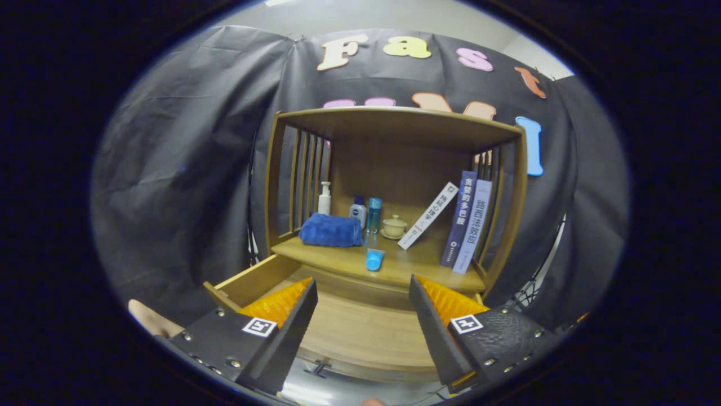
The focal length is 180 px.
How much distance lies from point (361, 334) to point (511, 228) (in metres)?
0.394

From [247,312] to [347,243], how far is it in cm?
42.3

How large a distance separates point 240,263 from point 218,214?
0.935 feet

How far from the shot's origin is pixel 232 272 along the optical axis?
25.59 inches

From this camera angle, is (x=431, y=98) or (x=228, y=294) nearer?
(x=228, y=294)

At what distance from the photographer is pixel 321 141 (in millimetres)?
598

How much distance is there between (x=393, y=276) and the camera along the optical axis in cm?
37.5

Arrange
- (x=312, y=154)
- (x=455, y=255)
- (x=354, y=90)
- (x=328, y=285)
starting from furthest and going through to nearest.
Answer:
(x=354, y=90), (x=312, y=154), (x=328, y=285), (x=455, y=255)

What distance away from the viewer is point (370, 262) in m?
0.382

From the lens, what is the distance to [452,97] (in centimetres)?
57.0

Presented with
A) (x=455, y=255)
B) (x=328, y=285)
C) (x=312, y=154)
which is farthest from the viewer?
(x=312, y=154)

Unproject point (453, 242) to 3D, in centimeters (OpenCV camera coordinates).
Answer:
(21.1, 8.8, 40.3)

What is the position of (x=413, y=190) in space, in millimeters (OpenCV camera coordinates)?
(173, -82, 647)

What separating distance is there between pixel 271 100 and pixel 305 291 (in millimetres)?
964

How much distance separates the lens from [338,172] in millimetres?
705

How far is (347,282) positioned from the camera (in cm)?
50.8

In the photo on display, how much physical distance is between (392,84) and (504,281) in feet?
3.821

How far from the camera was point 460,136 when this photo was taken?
15.40 inches

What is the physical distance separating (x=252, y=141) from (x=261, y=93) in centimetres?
28.5

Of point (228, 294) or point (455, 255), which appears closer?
point (228, 294)

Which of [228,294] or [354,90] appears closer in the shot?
[228,294]

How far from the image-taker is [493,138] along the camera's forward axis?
33.5 cm

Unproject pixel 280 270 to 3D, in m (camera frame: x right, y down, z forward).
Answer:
(-0.239, 0.191, 0.453)
